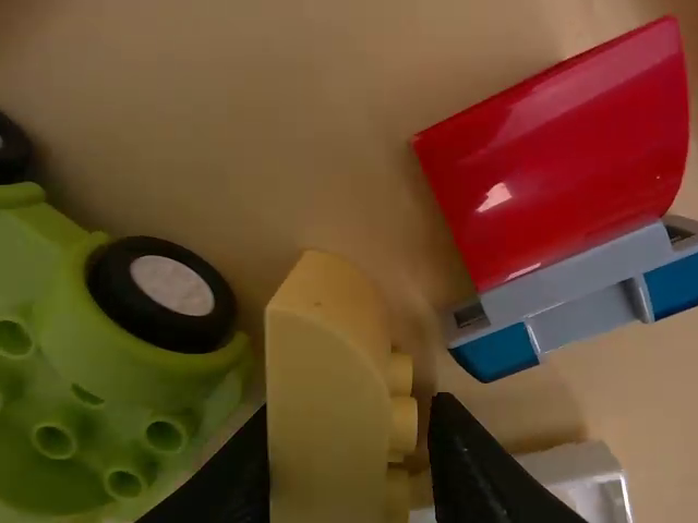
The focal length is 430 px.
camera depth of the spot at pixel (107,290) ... 0.075 meters
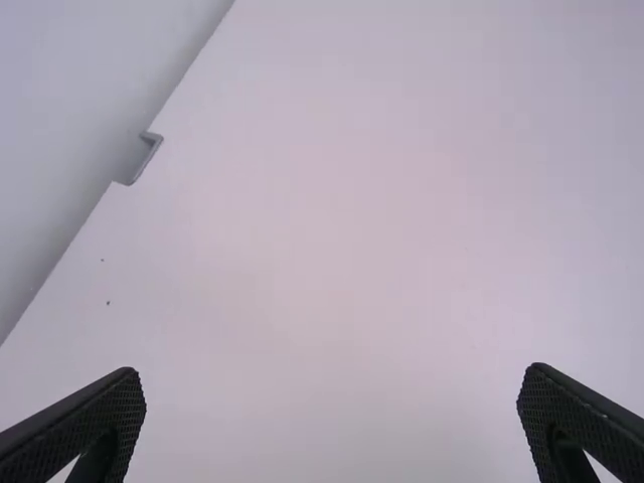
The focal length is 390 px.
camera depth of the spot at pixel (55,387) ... 0.340 meters
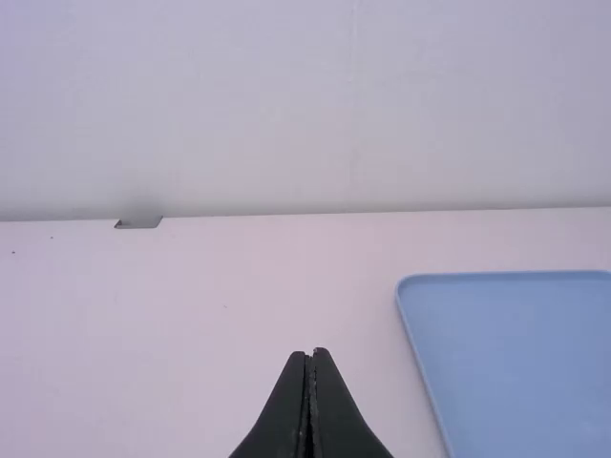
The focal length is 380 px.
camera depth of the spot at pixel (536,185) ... 0.595 meters
